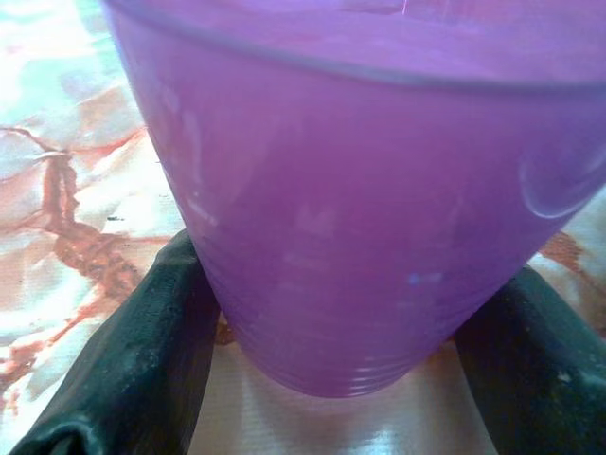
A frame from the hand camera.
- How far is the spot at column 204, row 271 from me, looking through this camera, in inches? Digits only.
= 2.9
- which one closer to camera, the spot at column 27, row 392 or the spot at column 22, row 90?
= spot at column 27, row 392
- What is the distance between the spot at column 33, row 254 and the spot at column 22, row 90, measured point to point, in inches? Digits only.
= 4.5
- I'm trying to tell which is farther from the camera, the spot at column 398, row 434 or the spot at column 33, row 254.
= spot at column 33, row 254
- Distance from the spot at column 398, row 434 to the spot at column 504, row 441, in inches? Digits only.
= 0.9
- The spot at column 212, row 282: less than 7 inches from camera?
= Yep.
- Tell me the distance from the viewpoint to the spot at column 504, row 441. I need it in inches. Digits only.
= 2.7
